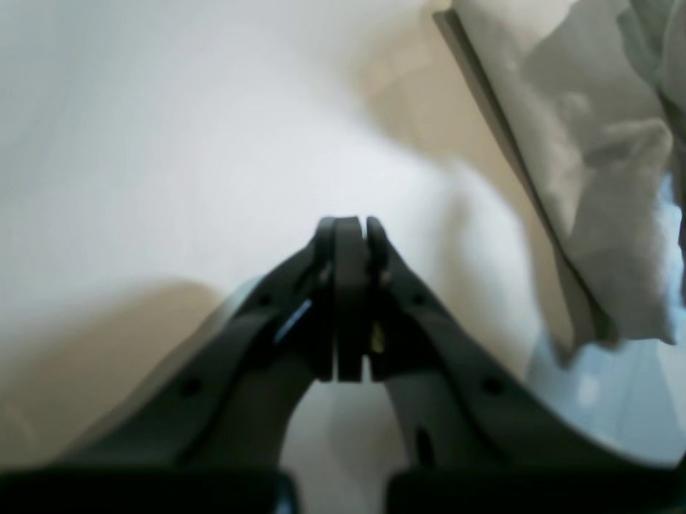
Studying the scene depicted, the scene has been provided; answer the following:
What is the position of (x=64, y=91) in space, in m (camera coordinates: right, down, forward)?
(-0.091, -0.054, 0.127)

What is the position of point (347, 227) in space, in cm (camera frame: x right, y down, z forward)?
(0.1, -0.9, 11.7)

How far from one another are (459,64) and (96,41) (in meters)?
0.160

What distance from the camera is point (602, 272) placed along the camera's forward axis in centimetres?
20.3

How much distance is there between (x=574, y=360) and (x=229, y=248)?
19.5 cm

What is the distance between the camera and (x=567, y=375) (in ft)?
0.691

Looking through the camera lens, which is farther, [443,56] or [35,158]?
[443,56]

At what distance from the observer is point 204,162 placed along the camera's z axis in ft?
0.470

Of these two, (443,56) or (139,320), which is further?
(443,56)

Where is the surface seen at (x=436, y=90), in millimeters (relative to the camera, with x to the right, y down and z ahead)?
(46, -82, 191)

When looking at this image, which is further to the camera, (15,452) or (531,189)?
(531,189)

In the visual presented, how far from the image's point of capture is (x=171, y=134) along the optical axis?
0.140 m

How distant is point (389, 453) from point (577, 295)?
0.141m

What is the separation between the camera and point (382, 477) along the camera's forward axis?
0.523 ft

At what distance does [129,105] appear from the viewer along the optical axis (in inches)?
5.31

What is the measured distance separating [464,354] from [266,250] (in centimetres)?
9.7

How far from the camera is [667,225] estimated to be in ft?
0.607

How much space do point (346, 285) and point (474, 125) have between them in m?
0.142

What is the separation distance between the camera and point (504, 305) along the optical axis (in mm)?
196

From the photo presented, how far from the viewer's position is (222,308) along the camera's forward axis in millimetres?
141

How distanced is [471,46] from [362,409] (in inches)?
7.45
